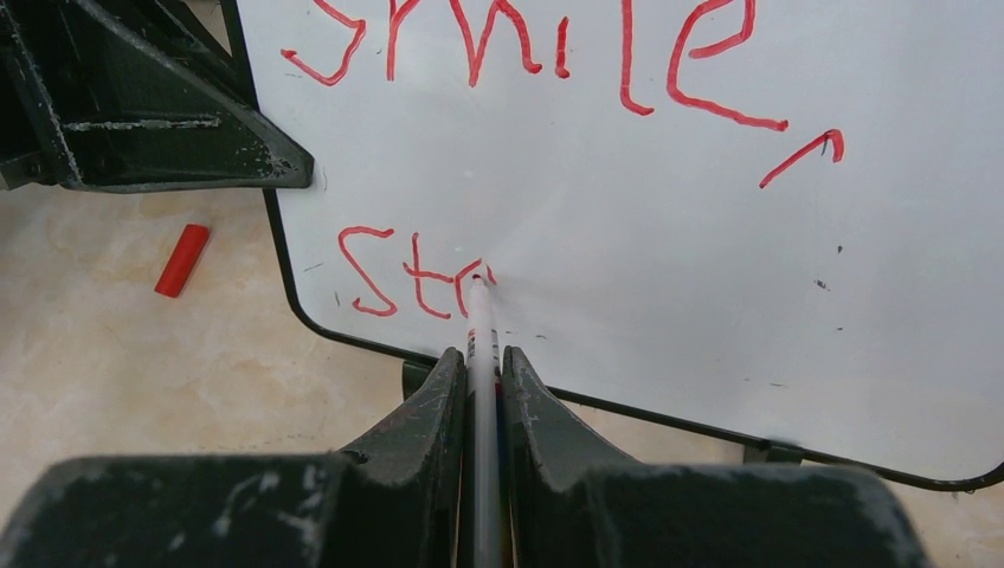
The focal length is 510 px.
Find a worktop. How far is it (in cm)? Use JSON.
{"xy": [107, 355], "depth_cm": 27.2}
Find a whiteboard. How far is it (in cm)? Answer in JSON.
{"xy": [709, 272], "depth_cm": 17.5}
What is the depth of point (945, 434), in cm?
18.5
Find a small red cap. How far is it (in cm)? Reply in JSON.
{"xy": [181, 262], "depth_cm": 27.7}
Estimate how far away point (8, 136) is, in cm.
17.1
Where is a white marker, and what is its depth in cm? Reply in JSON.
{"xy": [480, 326], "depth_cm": 16.2}
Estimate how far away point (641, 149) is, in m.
0.159
